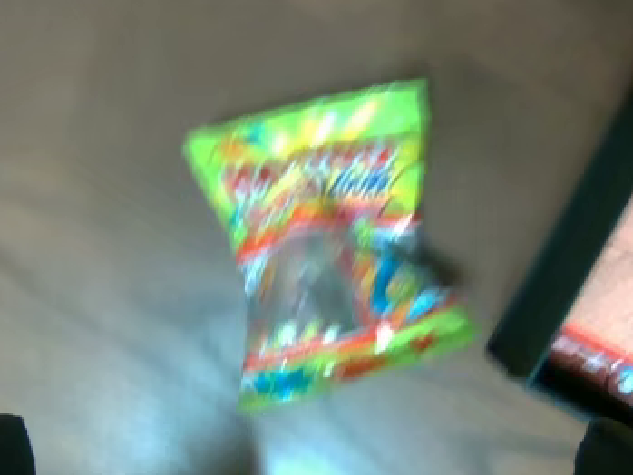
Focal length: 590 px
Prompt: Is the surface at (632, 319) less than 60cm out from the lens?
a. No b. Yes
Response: b.

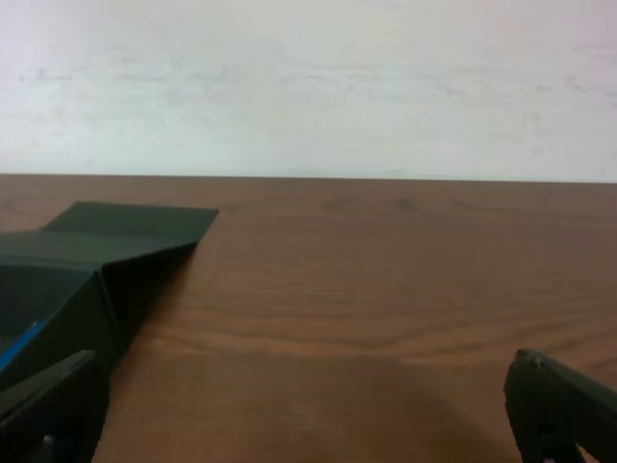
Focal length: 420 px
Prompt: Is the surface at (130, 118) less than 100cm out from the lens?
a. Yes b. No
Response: a.

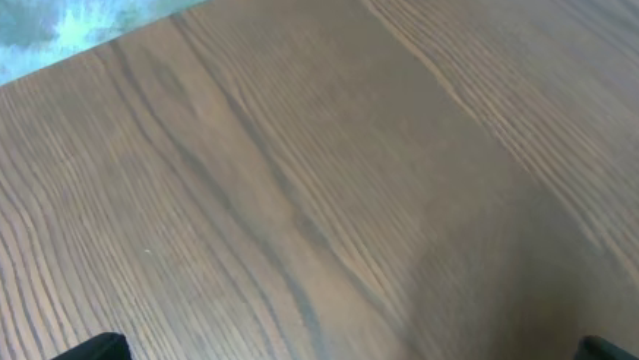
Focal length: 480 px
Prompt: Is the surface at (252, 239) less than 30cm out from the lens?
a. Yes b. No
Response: b.

